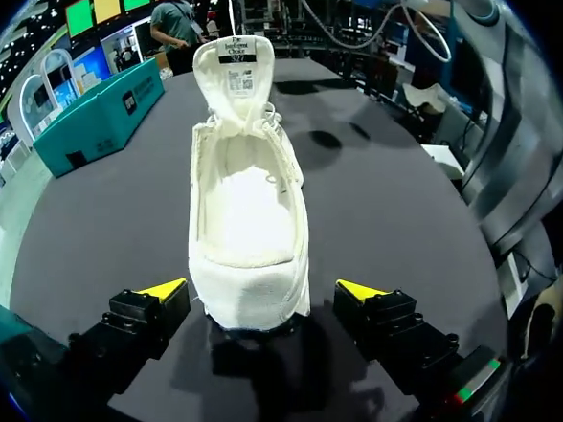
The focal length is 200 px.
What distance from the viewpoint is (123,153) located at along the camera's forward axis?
1.023 feet

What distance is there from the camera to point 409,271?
0.596 feet

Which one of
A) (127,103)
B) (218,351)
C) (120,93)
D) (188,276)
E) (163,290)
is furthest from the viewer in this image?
(127,103)

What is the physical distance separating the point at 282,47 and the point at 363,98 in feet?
6.48

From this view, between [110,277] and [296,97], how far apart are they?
500mm

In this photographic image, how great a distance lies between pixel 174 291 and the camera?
0.274 feet

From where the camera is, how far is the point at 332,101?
418mm

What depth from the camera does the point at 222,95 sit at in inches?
6.29

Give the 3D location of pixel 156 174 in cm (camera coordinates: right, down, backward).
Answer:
(-19.3, -5.7, -26.9)

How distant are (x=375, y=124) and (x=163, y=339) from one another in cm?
44.7

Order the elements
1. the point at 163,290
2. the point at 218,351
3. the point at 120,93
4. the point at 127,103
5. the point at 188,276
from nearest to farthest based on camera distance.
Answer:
the point at 163,290 → the point at 218,351 → the point at 188,276 → the point at 120,93 → the point at 127,103

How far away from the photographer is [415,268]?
183 mm

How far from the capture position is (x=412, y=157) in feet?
0.98

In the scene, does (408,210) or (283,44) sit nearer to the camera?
(408,210)

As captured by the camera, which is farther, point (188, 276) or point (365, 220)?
point (365, 220)

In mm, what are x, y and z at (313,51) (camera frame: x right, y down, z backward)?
(408, -1882, -1823)

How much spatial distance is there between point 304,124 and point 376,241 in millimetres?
243

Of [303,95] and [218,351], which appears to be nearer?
[218,351]

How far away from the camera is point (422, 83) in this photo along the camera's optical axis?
7.060 ft

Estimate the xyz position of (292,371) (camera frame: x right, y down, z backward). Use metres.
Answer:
(0.011, 0.135, -0.131)

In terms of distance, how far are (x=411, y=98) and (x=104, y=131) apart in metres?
2.31

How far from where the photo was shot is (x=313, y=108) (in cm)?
38.9

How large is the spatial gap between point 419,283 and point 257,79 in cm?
26.2
